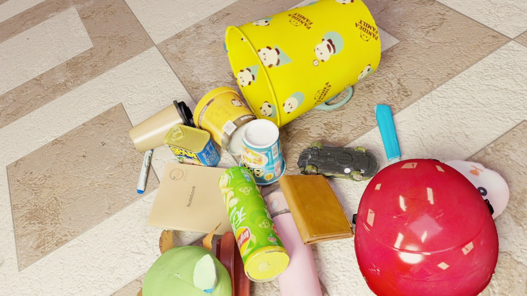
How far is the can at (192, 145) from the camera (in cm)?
81.5
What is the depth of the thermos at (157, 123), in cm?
86.5
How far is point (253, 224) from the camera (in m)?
0.615
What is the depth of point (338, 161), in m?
0.715
